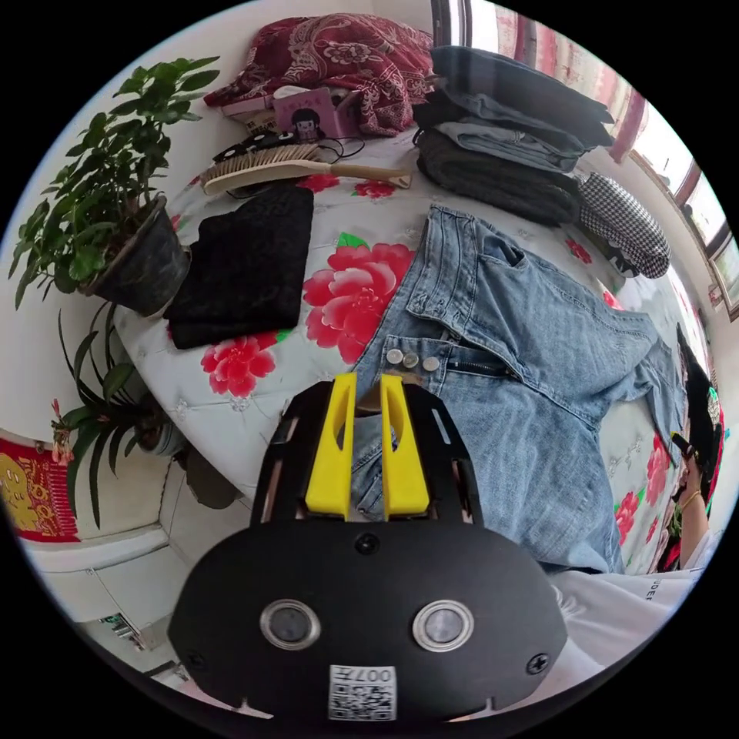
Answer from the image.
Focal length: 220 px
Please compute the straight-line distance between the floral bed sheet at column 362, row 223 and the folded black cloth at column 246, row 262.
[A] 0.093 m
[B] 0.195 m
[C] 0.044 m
[B]
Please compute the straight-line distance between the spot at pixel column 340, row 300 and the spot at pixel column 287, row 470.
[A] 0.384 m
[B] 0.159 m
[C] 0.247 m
[C]
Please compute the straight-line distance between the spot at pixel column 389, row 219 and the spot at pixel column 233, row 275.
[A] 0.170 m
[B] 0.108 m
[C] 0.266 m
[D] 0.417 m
[C]
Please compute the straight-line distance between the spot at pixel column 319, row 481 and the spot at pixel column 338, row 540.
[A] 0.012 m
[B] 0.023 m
[B]
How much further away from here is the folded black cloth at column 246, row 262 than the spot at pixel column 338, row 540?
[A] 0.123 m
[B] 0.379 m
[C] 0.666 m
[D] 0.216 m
[D]
